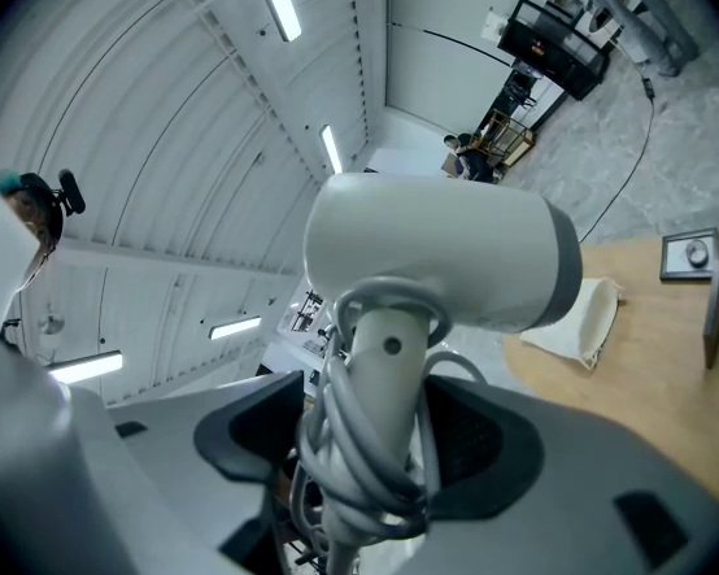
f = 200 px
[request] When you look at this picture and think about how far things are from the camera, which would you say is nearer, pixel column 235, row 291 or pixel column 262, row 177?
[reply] pixel column 262, row 177
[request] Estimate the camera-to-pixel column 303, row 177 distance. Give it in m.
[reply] ~2.89 meters
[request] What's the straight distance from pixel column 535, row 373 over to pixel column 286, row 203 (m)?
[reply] ~3.40 meters
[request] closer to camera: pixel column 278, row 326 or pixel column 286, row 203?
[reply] pixel column 286, row 203
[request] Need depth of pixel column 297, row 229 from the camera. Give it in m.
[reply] ~3.68 meters
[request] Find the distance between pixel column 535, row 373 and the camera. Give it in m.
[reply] ~0.46 meters
